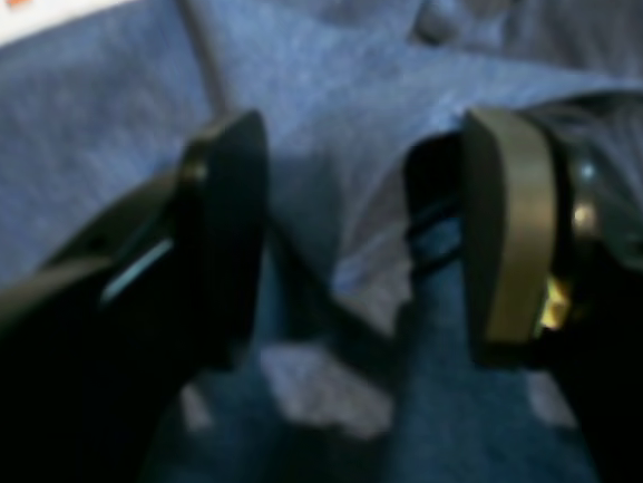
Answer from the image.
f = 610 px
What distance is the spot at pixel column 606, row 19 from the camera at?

approximately 5.5 inches

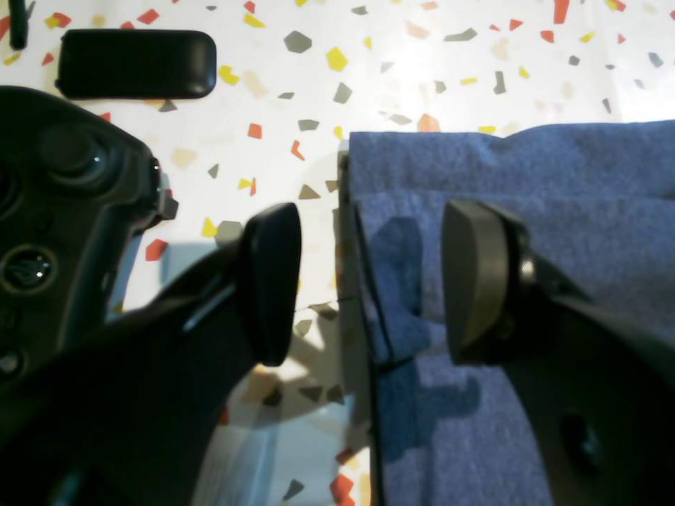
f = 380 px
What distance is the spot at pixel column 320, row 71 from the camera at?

approximately 7.8 inches

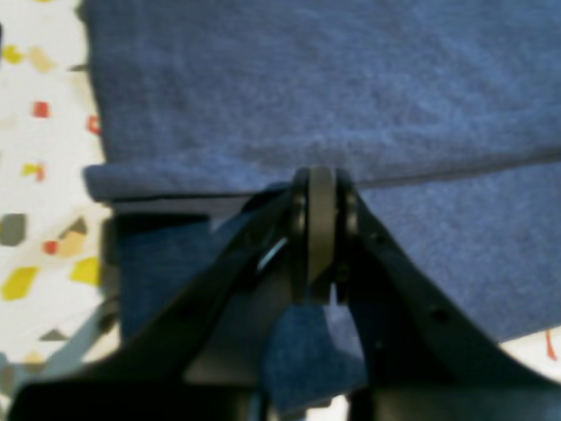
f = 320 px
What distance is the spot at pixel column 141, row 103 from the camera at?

approximately 6.2 inches

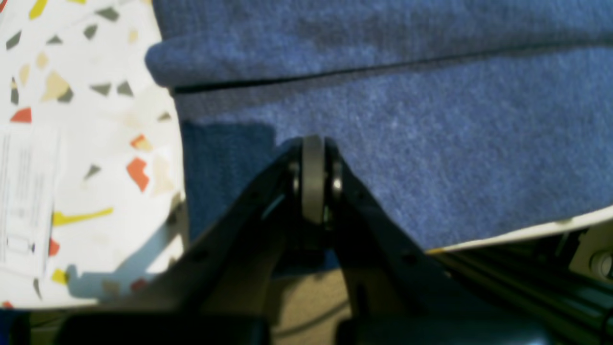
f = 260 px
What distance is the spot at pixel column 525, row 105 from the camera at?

approximately 5.8 inches

